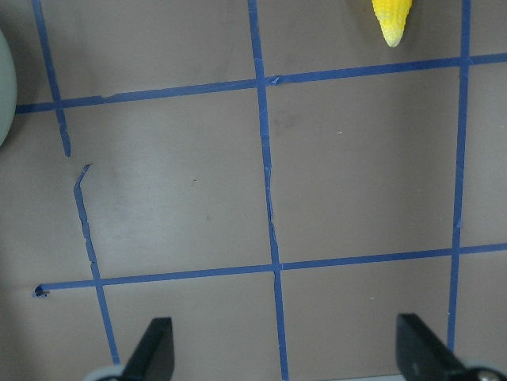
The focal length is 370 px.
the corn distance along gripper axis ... 0.253 m
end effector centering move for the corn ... right: 0.132 m, up: 0.211 m
